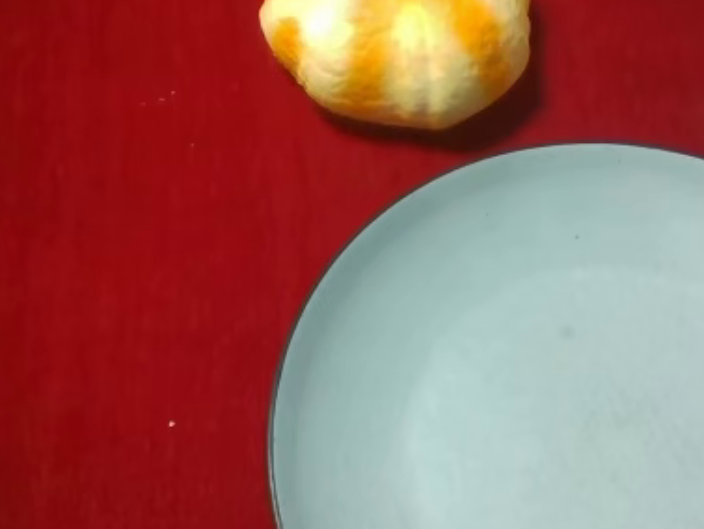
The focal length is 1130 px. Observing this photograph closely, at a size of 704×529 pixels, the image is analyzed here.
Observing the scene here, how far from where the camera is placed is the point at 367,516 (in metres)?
0.36

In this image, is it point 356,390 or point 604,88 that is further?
point 604,88

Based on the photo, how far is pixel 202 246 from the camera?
41.8 centimetres

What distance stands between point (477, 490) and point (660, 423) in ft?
0.21

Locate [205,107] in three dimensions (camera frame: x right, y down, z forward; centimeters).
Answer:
(-5.9, -6.3, 45.1)

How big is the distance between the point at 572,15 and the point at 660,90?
5.0 centimetres

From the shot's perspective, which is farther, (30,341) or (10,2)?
(10,2)

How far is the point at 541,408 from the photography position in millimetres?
381

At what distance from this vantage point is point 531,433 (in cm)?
37.6

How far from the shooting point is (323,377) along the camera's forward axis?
37.4 centimetres

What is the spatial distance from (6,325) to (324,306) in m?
0.12

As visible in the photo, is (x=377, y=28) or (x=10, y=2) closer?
(x=377, y=28)

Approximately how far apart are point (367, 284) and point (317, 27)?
98 mm

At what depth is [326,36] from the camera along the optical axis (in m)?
0.41

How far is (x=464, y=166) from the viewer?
16.01 inches

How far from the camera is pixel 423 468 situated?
37.0 cm

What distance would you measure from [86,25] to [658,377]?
27.0 centimetres

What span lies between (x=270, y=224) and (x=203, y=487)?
4.02 inches

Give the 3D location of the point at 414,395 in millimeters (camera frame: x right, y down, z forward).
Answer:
(21, 44, 381)

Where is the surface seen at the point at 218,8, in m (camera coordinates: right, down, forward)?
(-0.056, -0.109, 0.476)

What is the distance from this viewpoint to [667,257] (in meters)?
0.41
